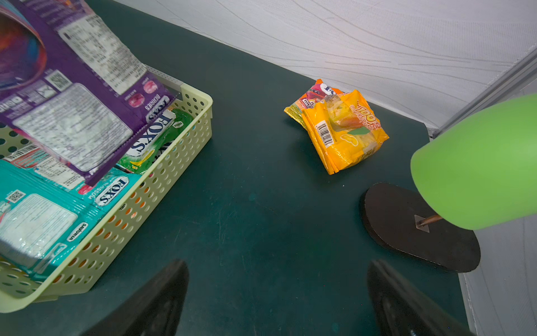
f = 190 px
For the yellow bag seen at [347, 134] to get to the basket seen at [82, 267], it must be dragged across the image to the left.
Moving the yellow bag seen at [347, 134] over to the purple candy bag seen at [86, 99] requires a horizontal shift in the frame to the left.
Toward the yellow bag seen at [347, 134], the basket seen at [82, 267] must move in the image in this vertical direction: up.
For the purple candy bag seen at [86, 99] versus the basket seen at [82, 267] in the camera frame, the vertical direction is up.
